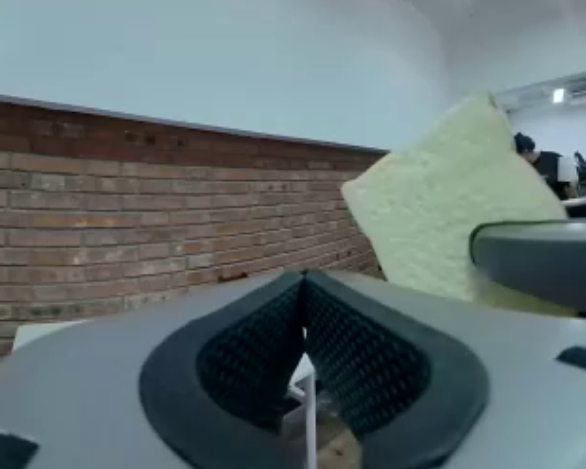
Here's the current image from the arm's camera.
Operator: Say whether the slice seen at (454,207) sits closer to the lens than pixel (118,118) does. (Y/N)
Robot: Y
